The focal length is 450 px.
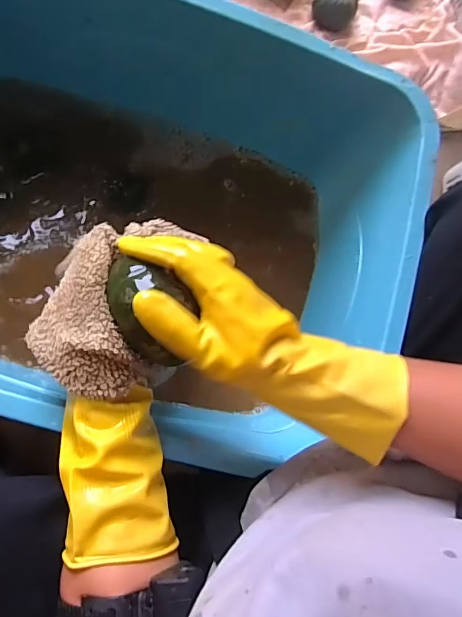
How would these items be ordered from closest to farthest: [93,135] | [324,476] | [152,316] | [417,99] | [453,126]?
[152,316] < [324,476] < [417,99] < [93,135] < [453,126]

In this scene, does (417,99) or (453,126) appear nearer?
(417,99)

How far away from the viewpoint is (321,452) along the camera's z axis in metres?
0.411

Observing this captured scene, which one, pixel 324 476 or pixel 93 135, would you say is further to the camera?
pixel 93 135

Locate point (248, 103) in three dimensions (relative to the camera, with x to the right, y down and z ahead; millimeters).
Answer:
(18, -313, 689)

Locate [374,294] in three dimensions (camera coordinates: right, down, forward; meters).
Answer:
(0.146, -0.016, 0.501)

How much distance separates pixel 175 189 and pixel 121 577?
485mm

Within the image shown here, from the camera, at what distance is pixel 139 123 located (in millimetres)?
611

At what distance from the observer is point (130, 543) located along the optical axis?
0.316 meters

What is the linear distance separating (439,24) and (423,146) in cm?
51.2

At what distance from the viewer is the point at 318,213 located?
66.5 centimetres

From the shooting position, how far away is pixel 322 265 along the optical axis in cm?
62.6

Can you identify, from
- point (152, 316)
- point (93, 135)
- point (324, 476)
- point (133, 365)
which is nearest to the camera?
point (152, 316)

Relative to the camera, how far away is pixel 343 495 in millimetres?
356

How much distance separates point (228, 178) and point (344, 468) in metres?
0.420

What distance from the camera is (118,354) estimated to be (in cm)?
32.8

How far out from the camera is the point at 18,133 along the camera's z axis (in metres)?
0.573

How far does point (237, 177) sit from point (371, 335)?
0.998ft

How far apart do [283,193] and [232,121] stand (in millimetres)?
158

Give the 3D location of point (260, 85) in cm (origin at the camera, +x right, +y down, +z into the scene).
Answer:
(3.6, -33.0, 66.7)

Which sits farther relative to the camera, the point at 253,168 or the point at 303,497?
the point at 253,168

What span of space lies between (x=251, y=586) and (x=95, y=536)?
0.447 feet

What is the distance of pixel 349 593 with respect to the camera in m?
0.208
